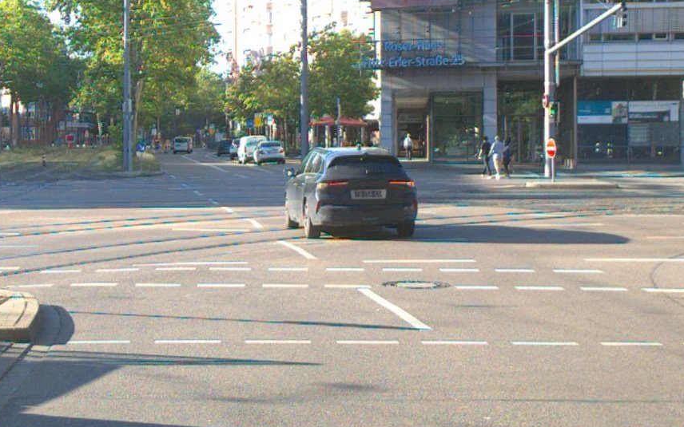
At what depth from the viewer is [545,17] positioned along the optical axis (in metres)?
58.8

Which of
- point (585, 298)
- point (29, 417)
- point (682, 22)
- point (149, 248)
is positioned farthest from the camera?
point (682, 22)

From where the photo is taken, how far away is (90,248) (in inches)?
759

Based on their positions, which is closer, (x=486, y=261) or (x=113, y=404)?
(x=113, y=404)

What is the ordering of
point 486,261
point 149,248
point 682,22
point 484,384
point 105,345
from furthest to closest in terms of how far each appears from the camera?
point 682,22, point 149,248, point 486,261, point 105,345, point 484,384

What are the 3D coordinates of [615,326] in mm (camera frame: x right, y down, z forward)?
(2347, 919, 11360)

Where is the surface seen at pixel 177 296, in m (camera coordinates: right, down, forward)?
(-1.66, 0.81, 13.06)

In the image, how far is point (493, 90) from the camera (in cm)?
6332

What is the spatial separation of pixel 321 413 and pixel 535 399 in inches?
54.5

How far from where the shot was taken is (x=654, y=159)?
207 feet

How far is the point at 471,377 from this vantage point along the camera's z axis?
28.7 feet

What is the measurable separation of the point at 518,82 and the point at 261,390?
61399mm

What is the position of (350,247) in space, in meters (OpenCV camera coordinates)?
(0.12, 0.46, 19.01)

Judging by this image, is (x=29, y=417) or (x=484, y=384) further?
(x=484, y=384)

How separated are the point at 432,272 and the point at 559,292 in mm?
2332

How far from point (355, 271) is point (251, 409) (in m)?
7.93

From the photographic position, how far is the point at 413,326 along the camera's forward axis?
36.5ft

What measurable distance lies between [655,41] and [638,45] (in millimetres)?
805

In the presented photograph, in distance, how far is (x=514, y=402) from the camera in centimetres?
790

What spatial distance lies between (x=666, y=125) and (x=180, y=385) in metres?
57.4

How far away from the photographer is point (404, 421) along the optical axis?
7370 millimetres

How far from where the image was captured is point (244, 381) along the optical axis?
844cm

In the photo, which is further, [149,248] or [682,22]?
[682,22]
